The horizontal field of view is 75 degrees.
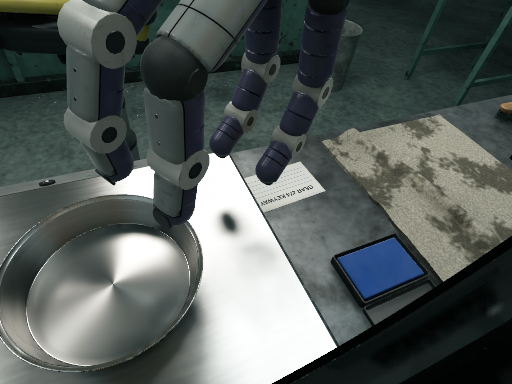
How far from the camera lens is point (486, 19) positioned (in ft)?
13.510

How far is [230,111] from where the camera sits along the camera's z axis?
338 millimetres

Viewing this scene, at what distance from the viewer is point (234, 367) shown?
0.257m

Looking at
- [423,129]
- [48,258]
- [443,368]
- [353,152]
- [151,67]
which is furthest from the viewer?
[423,129]

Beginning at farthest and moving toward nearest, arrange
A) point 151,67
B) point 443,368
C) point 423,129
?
point 423,129, point 151,67, point 443,368

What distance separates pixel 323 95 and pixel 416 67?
316.6 centimetres

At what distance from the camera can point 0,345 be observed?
0.251 metres

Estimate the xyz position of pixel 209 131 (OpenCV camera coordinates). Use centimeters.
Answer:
(-28.5, -37.0, 204.4)

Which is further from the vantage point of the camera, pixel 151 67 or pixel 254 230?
pixel 254 230

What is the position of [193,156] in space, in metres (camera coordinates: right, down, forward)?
(-0.034, -0.019, 0.182)

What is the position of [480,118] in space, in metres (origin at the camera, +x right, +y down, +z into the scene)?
(0.507, -0.166, 0.755)

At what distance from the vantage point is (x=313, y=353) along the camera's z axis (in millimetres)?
270

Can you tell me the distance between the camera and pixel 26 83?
2.053 meters

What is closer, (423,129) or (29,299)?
(29,299)

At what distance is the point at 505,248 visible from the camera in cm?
1.8

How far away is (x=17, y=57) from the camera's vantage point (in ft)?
6.524

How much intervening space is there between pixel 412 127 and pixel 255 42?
20.18 inches

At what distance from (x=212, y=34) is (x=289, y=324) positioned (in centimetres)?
23.3

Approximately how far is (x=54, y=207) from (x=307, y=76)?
0.921 feet

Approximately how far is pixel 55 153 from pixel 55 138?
0.431 feet

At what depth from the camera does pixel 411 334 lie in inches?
0.74

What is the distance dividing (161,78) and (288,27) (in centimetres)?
274.0

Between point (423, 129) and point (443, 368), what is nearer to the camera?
point (443, 368)
